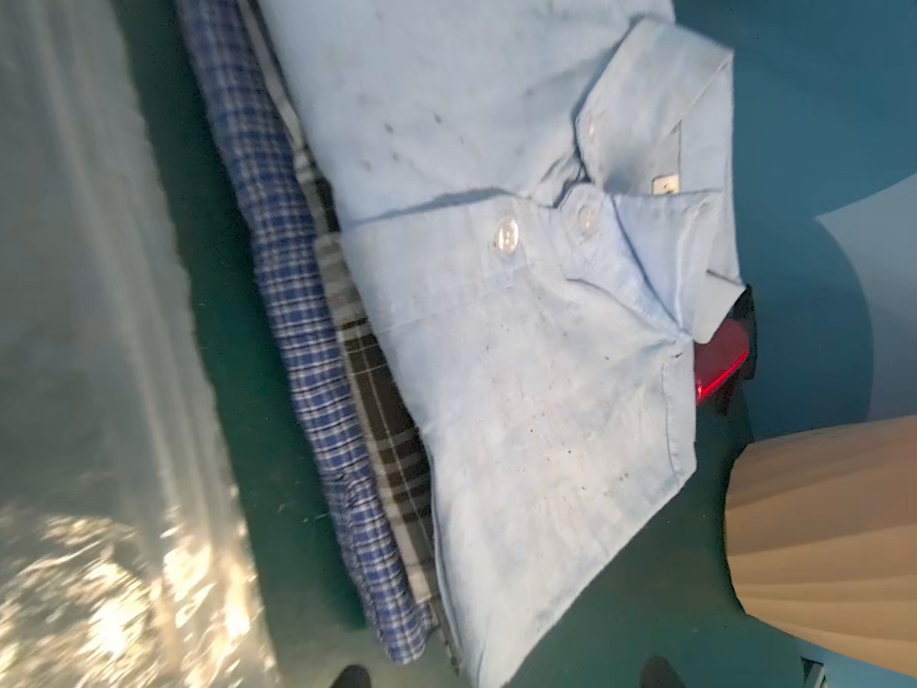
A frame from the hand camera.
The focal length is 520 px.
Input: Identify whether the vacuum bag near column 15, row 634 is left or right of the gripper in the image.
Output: left
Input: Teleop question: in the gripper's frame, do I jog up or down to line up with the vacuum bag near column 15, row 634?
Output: down
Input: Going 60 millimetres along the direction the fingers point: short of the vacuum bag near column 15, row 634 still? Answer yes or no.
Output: no
